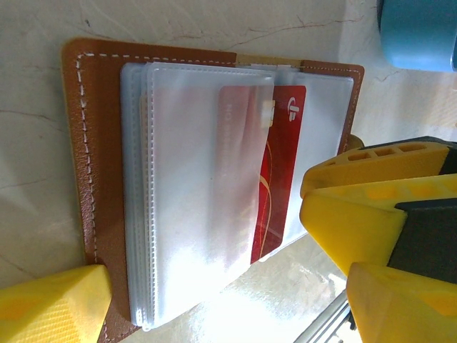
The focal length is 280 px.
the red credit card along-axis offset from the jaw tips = 5.2 cm
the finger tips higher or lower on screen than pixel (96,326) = higher
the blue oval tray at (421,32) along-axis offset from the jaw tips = 11.2 cm
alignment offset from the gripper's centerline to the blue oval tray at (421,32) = right 11.4 cm, then up 7.5 cm
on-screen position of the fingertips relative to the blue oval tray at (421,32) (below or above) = below
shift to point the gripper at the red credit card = right 2.6 cm, then up 1.8 cm
